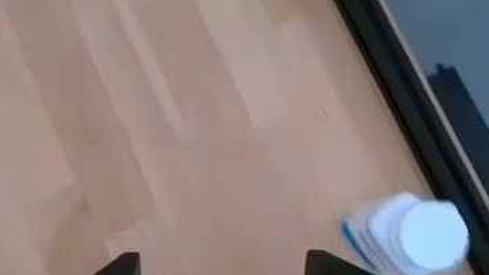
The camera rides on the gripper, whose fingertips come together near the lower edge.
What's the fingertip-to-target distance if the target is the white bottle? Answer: Approximately 17.5 cm.
